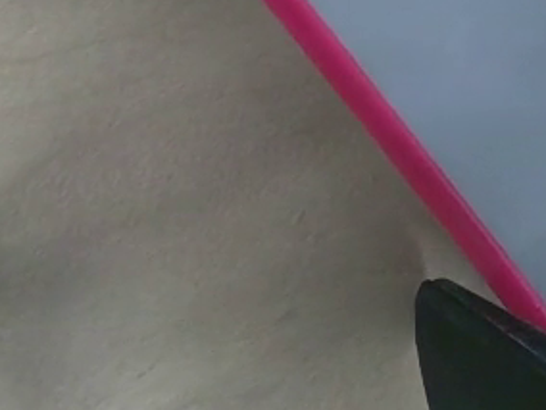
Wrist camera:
- the surface at <170, 176> z-depth: 15.0 centimetres.
- distance from camera to the surface at <298, 101>: 14.9 centimetres.
- the surface at <485, 247> camera range: 14.6 centimetres.
- camera-to-surface at <518, 278> distance: 14.6 centimetres.
- the surface at <170, 176> ↔ the surface at <298, 101> distance: 2.6 centimetres.
- the surface at <537, 122> camera distance: 14.4 centimetres.
